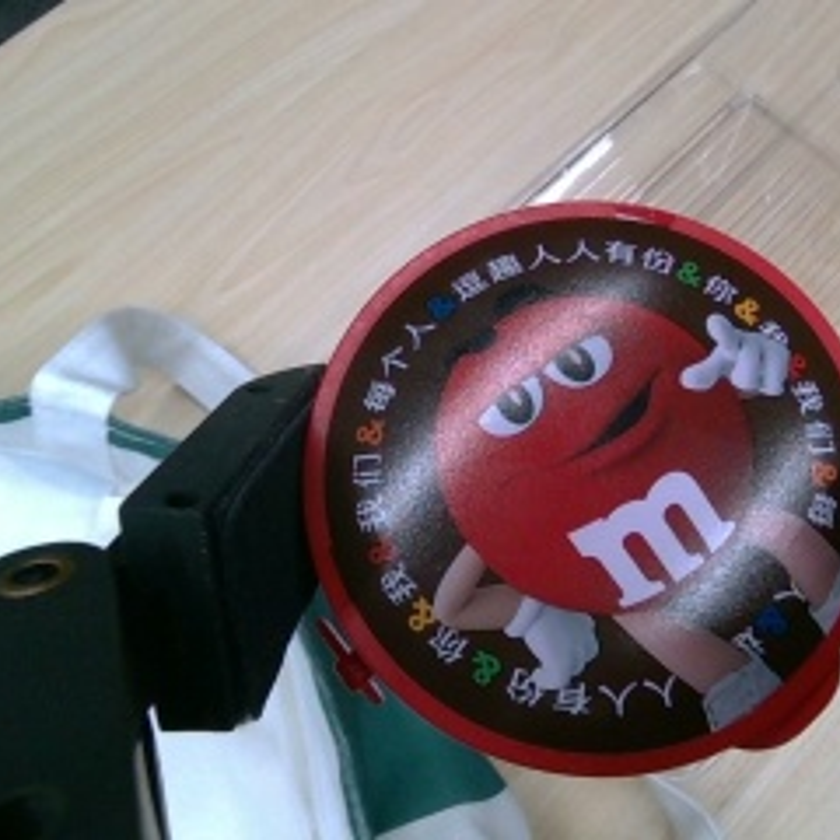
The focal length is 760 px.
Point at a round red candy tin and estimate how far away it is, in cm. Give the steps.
Location: (596, 502)
Endpoints: (595, 204), (595, 771)
Size in the image = 771 - 204 = 567 px
True size ≈ 6.3 cm
Depth = focal length * true size / size in the image = 760 * 6.3 / 567 = 8.4 cm
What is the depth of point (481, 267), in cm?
8.8
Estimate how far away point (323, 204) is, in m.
0.33
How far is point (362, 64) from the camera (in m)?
0.35
